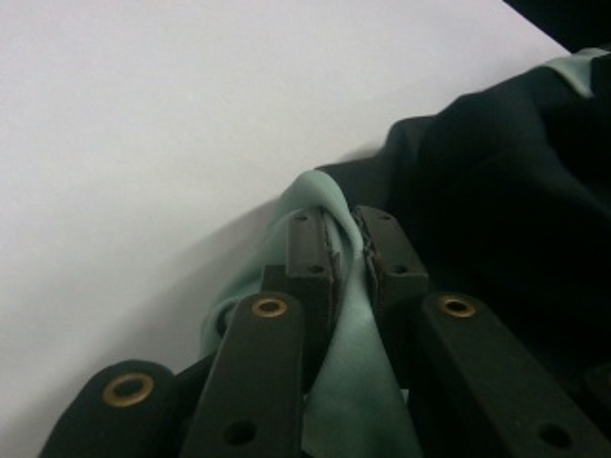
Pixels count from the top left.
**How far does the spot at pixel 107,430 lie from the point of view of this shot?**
~0.050 meters

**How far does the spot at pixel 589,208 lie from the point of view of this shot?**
~0.132 meters

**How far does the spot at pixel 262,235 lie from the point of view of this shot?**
~0.153 meters

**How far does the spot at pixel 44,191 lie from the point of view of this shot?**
~0.130 meters

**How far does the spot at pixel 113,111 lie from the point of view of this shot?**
~0.158 meters

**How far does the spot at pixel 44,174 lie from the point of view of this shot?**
~0.133 meters

